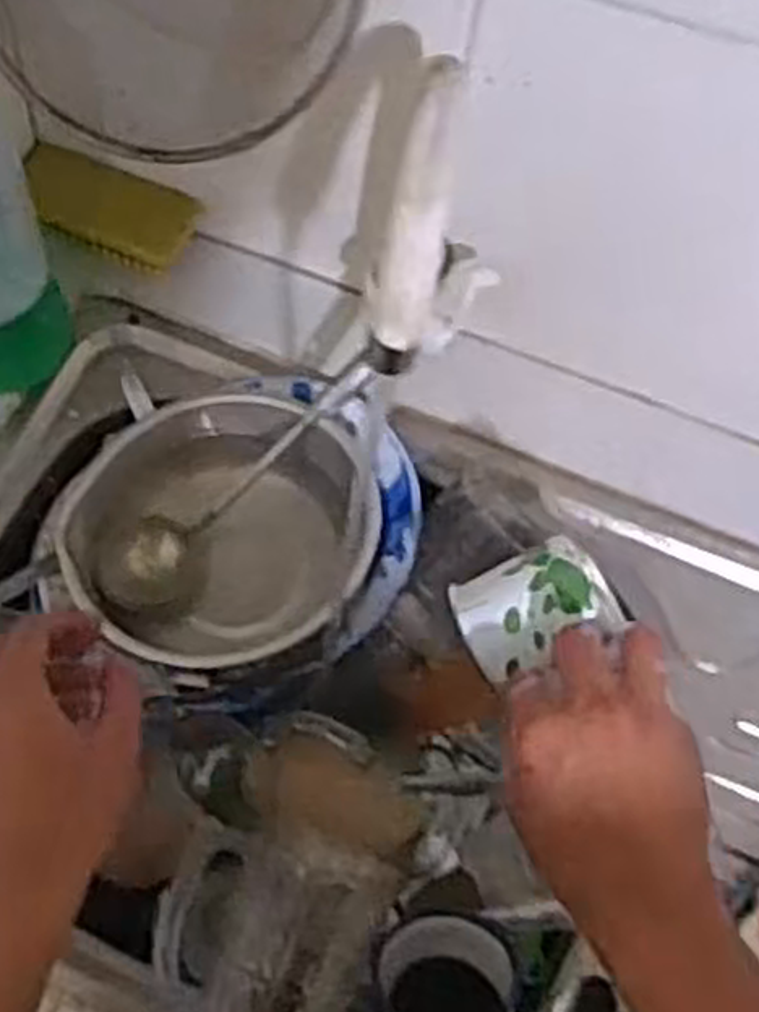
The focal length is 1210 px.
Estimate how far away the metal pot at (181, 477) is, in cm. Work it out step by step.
Opposite edges: (48, 535), (378, 535)
Real span ≈ 20.7 cm
Apparent span = 378 - 48 = 330 px
Depth = focal length * real span / apparent span = 1210 * 20.7 / 330 = 75.9 cm
